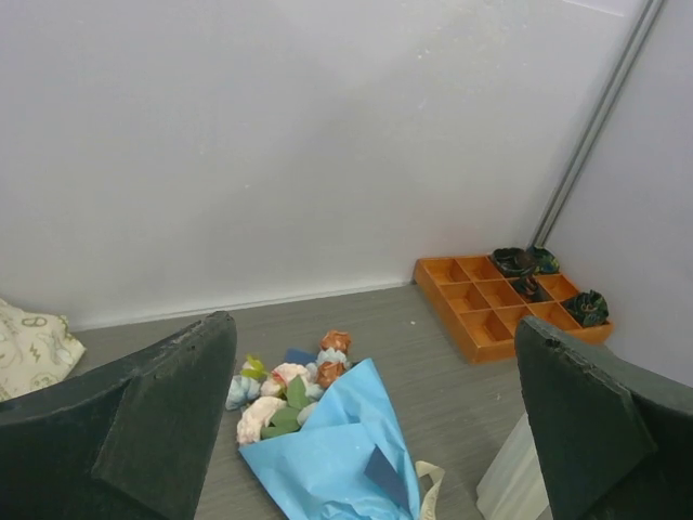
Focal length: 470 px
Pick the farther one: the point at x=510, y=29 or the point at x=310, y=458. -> point at x=510, y=29
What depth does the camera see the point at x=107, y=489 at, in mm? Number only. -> 81
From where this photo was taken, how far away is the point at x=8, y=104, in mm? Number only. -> 571
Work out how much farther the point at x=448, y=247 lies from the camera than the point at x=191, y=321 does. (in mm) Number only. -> 198
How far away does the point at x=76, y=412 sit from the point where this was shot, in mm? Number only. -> 74
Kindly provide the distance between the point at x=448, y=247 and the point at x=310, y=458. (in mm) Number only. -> 587
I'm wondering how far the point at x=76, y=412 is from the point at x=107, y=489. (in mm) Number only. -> 17
